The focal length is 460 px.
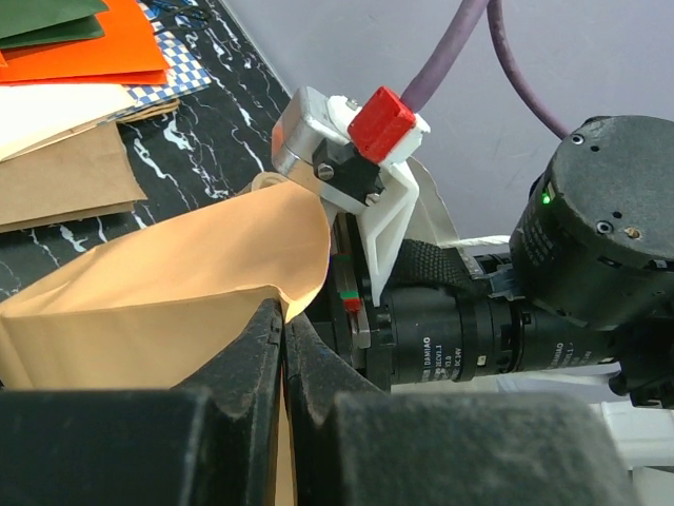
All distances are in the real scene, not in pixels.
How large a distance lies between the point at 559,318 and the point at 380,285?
0.08 meters

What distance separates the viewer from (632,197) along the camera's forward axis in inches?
5.78

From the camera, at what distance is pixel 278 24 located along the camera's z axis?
2.330ft

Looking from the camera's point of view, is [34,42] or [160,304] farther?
[34,42]

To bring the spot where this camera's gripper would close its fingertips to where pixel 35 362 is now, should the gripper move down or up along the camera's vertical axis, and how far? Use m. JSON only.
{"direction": "down", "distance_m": 0.043}

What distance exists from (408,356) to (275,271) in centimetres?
7.1

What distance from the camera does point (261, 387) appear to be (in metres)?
0.08

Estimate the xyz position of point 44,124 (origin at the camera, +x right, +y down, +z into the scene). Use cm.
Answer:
(-24.8, -10.9, 36.1)

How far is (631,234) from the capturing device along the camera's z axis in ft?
0.47

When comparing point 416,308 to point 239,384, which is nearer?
point 239,384

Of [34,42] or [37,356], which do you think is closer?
[37,356]

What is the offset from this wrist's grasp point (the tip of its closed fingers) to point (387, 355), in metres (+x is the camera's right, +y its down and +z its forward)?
(0.037, 0.021, 0.034)

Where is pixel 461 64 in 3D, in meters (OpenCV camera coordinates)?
(0.162, -0.248, 0.620)

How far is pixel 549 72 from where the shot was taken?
58.1 cm

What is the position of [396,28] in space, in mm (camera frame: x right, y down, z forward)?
(80, -307, 636)

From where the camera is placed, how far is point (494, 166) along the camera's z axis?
0.66m

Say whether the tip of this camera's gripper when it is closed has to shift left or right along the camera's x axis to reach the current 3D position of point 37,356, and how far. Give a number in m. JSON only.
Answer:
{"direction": "left", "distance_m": 0.150}

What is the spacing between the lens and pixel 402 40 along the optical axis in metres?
0.64

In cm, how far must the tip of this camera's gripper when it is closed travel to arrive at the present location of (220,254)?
5.7

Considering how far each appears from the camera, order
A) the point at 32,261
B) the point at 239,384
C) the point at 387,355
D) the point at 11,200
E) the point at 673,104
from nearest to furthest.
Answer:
the point at 239,384 → the point at 387,355 → the point at 11,200 → the point at 32,261 → the point at 673,104

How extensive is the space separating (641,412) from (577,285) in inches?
12.77

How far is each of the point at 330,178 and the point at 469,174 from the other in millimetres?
563

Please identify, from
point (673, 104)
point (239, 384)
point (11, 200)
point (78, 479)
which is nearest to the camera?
point (78, 479)

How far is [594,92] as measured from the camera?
0.57 meters

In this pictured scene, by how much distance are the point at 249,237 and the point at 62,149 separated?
283mm

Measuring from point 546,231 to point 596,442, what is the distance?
0.14 meters

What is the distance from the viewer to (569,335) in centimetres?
20.3
